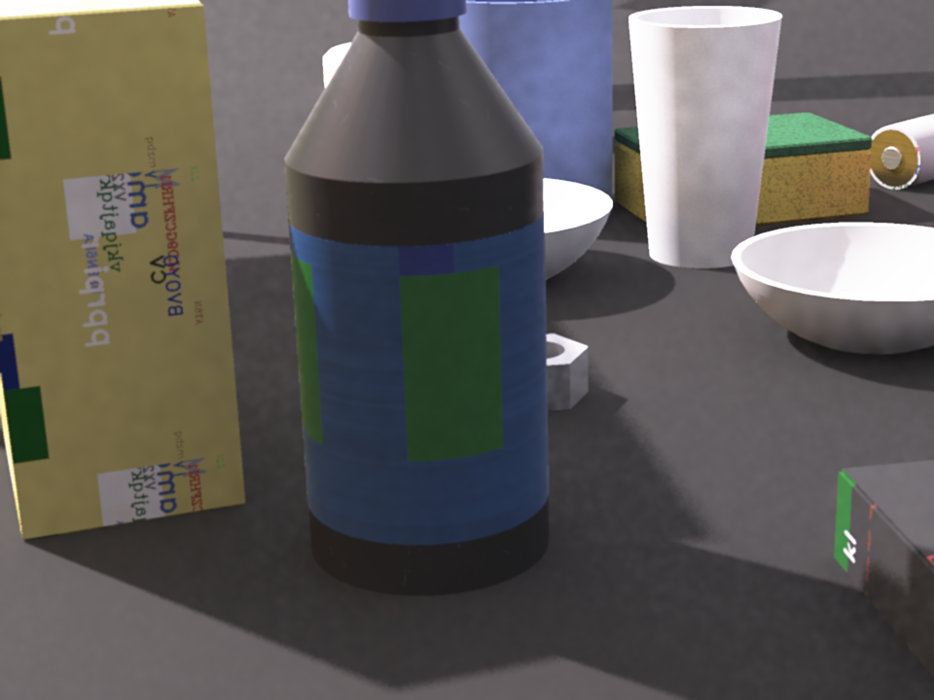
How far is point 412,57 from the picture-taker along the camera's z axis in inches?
15.53

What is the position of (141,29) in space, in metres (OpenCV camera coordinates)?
(-0.087, -0.086, 0.429)

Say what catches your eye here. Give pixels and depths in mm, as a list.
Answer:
- cup [702, 126]: 677 mm
- bottle [420, 312]: 397 mm

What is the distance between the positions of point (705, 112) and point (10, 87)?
337mm

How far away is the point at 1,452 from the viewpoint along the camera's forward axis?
1.729 ft

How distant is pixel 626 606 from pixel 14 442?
0.178 m

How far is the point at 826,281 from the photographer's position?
0.644 meters

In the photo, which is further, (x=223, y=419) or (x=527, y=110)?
(x=527, y=110)

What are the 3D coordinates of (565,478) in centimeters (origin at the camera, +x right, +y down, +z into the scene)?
(3.0, 4.0, 49.3)

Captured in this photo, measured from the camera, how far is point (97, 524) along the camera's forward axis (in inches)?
18.42

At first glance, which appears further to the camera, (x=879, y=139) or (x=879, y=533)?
(x=879, y=139)

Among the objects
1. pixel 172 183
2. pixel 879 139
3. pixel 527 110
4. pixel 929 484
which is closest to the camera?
pixel 929 484

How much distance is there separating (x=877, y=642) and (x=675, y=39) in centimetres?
33.9

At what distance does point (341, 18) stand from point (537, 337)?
116.6 centimetres

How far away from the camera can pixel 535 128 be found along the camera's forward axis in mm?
754

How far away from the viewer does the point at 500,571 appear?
16.85 inches

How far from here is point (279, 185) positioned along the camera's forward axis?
2.889 ft

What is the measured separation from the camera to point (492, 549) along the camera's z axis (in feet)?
1.393
